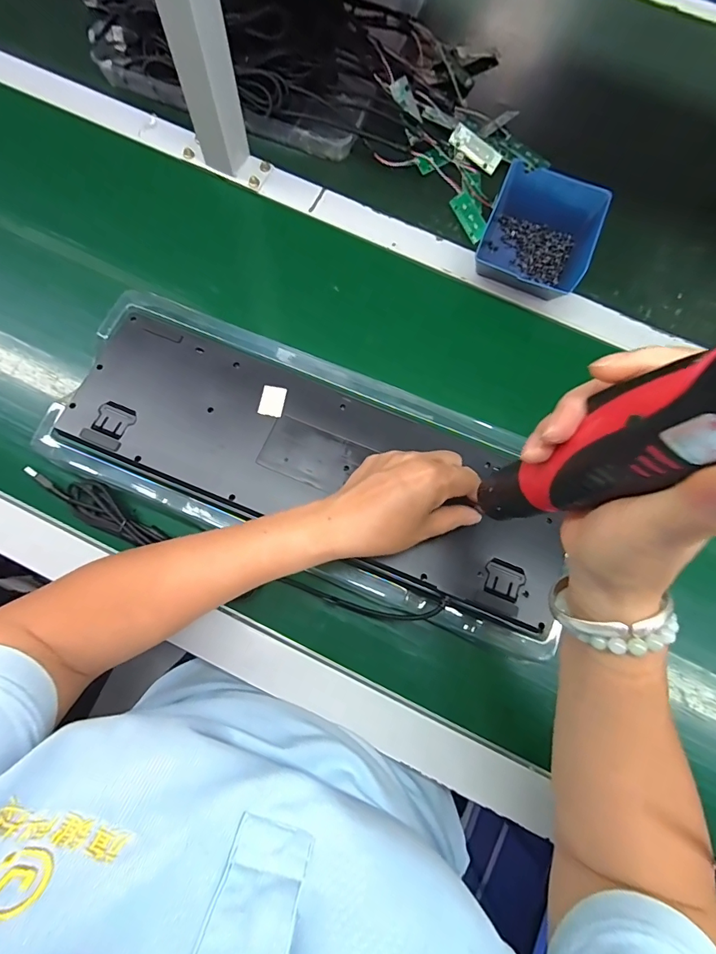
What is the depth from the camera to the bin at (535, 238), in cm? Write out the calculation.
Edges: (562, 174), (519, 290)
Physical size across the line of sight: about 12.7 cm
Size in the image = sqrt((562 - 519)^2 + (290 - 174)^2) = 124 px
Focal length: about 430 px
Depth = focal length * physical size / size in the image = 430 * 12.7 / 124 = 44.0 cm
